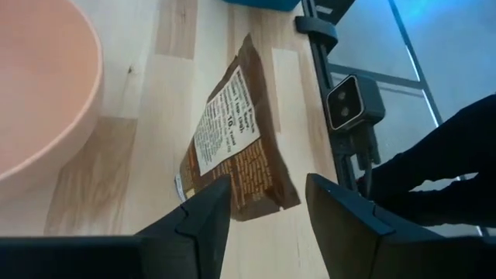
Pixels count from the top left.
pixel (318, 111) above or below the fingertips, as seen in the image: Above.
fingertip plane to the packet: 1.0 inches.
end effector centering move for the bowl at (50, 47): 5.9 inches to the left and 2.3 inches up.
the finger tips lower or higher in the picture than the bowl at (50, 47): Lower.
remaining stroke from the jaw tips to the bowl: 3.5 inches.
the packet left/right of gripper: Left.
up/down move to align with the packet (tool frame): 0.3 inches up.
